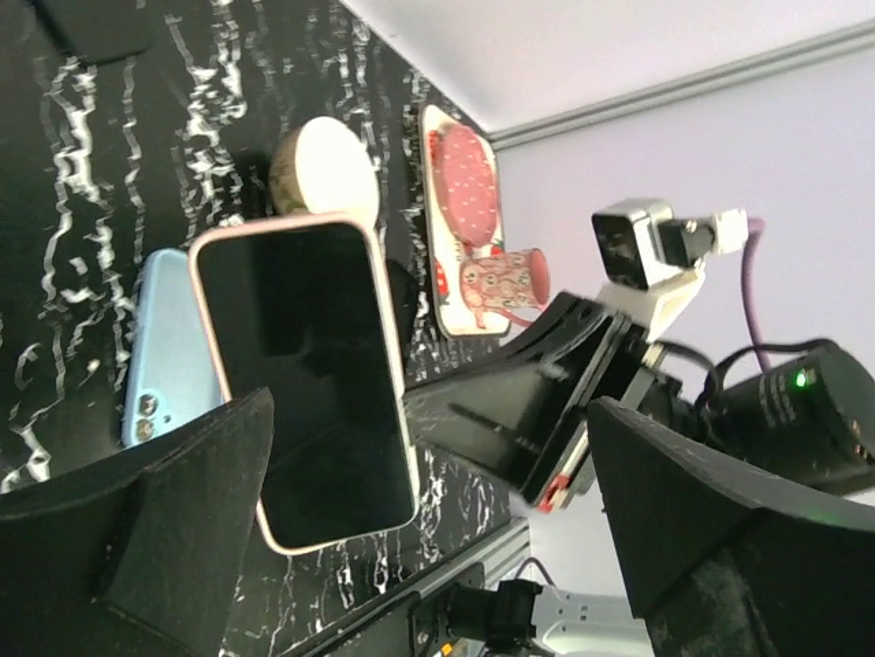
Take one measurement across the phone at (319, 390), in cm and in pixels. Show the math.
Physical size: about 14.5 cm
Edges: (273, 220), (359, 535)
Size in pixels = sqrt((359 - 273)^2 + (535 - 220)^2) = 327 px
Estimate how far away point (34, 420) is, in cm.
32.6
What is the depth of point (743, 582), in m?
0.075
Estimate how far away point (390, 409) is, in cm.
23.5
